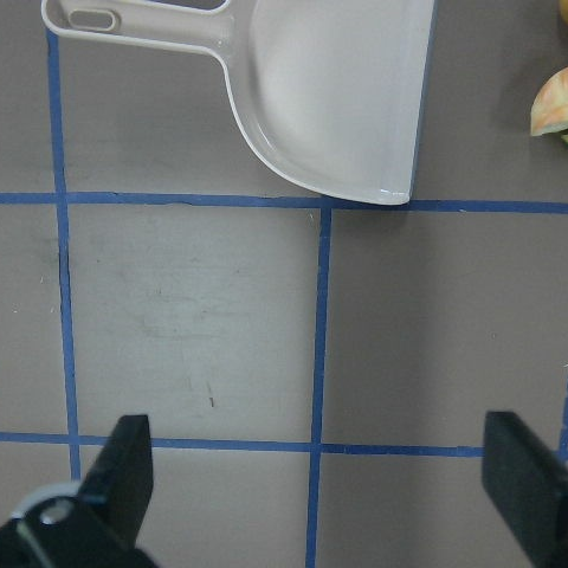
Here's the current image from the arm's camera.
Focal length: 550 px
Is the dustpan handle positioned less than 10 cm from the arm's fingertips? Answer yes or no.
no

